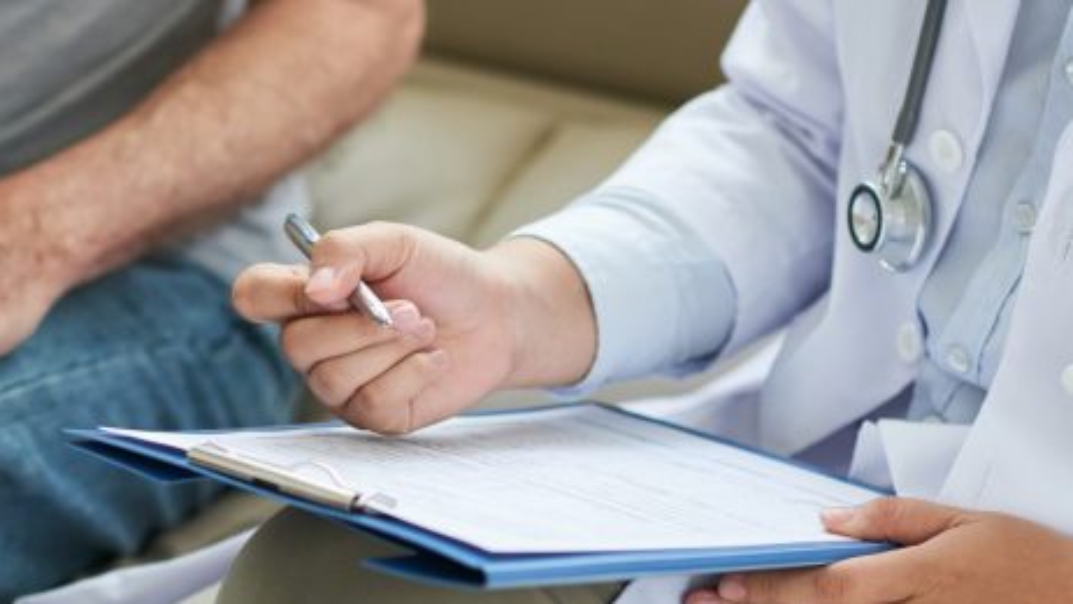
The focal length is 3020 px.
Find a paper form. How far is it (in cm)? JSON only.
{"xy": [553, 482], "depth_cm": 121.8}
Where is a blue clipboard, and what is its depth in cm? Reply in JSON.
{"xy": [470, 558], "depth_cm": 107.9}
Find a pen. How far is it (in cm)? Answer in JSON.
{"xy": [358, 293], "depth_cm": 125.7}
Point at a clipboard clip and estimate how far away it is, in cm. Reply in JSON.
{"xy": [293, 479], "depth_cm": 115.3}
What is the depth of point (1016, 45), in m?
1.300
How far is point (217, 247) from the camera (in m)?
1.680
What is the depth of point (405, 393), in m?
1.274
